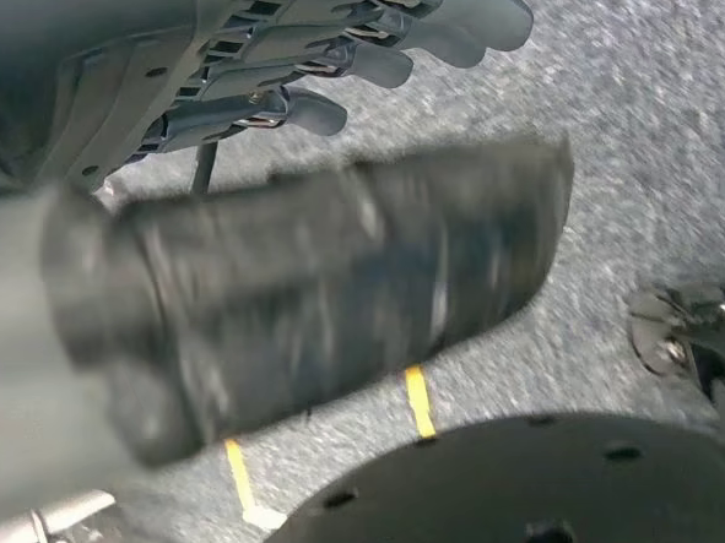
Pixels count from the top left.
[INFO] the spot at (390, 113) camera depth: 0.457 meters
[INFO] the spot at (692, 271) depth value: 0.280 meters
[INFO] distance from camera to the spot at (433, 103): 0.414 meters
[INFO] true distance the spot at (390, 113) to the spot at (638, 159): 0.225 meters
